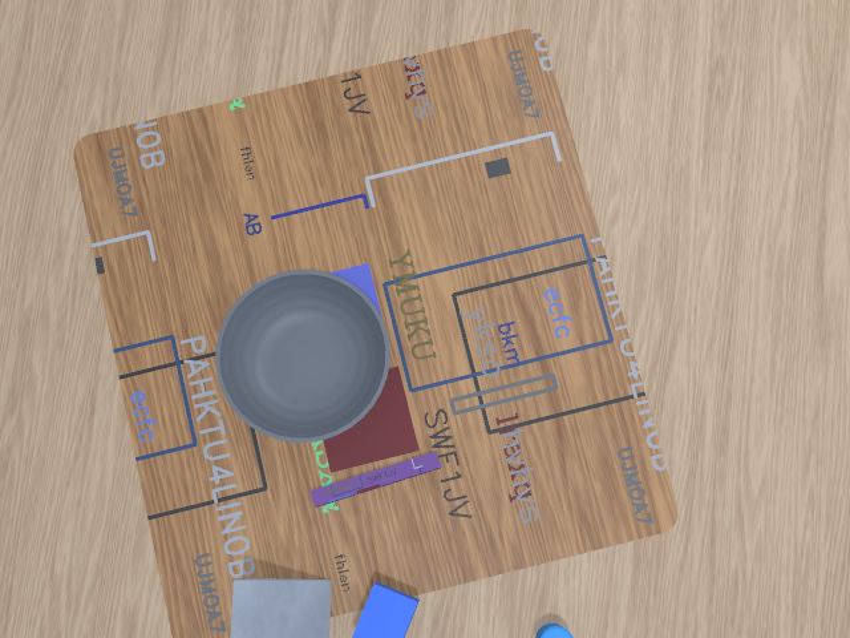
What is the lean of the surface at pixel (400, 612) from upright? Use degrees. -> 90
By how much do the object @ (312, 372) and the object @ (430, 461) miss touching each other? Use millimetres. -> 33
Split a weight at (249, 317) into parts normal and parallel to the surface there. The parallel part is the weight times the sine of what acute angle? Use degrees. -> 50
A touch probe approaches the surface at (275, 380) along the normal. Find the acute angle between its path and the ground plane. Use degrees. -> 89
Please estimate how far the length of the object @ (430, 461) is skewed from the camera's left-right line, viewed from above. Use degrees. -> 17
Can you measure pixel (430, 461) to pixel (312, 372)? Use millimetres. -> 103
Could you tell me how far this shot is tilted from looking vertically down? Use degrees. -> 11
